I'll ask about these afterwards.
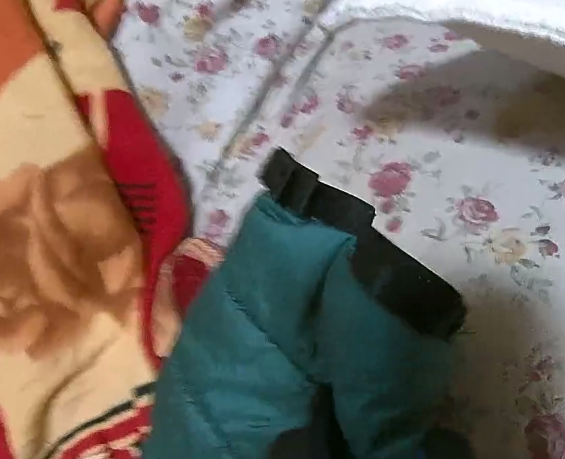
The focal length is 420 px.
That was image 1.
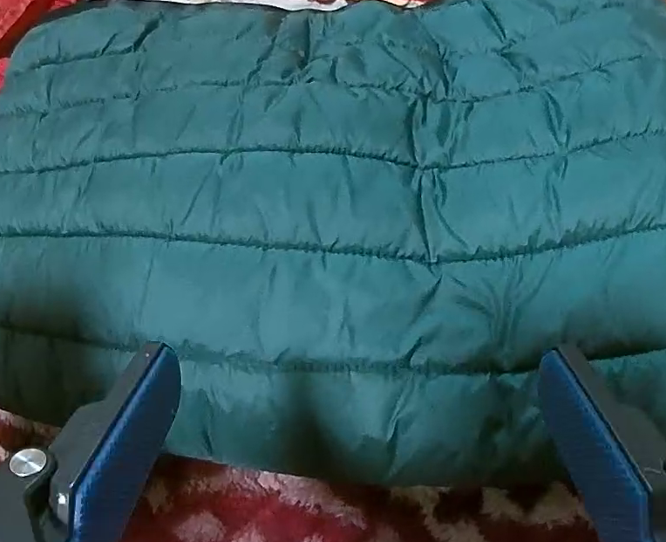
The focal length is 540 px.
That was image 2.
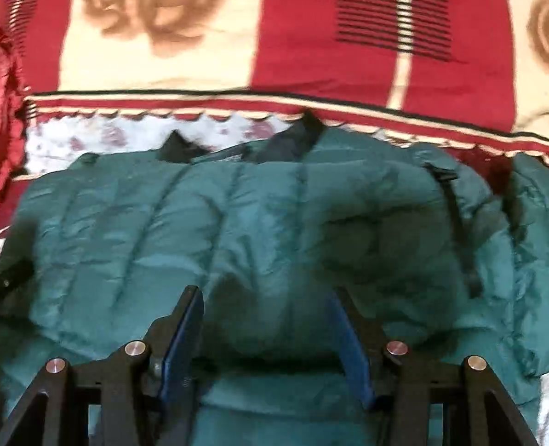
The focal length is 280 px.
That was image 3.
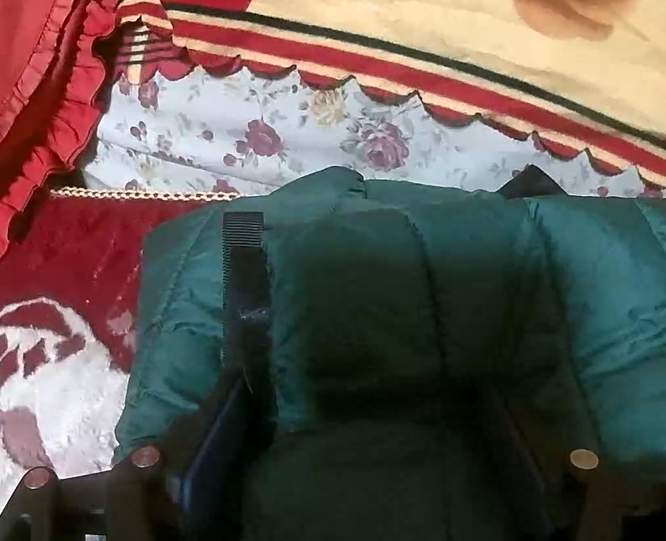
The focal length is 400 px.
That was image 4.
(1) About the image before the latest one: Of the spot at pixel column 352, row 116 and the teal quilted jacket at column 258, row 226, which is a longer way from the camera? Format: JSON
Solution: {"answer": "spot at pixel column 352, row 116"}
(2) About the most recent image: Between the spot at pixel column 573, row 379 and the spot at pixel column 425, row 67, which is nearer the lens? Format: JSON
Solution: {"answer": "spot at pixel column 573, row 379"}
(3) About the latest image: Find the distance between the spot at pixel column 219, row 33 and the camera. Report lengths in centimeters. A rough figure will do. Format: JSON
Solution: {"answer_cm": 21}
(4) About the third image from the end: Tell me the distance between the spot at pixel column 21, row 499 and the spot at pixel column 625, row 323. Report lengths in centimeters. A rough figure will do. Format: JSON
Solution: {"answer_cm": 18}
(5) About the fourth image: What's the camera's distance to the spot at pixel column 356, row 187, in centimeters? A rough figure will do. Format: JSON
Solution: {"answer_cm": 20}
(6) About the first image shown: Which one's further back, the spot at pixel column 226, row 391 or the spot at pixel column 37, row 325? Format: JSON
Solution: {"answer": "spot at pixel column 37, row 325"}
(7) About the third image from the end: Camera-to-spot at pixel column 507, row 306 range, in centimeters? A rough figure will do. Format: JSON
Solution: {"answer_cm": 19}
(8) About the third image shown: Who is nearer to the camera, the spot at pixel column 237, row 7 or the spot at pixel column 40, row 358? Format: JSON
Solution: {"answer": "spot at pixel column 40, row 358"}
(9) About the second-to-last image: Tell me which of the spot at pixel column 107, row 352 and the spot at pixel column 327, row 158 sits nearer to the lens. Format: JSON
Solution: {"answer": "spot at pixel column 107, row 352"}
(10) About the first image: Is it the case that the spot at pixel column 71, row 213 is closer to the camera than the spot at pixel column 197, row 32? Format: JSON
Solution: {"answer": true}
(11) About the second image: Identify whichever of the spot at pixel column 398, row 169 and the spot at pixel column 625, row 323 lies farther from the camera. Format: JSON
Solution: {"answer": "spot at pixel column 398, row 169"}
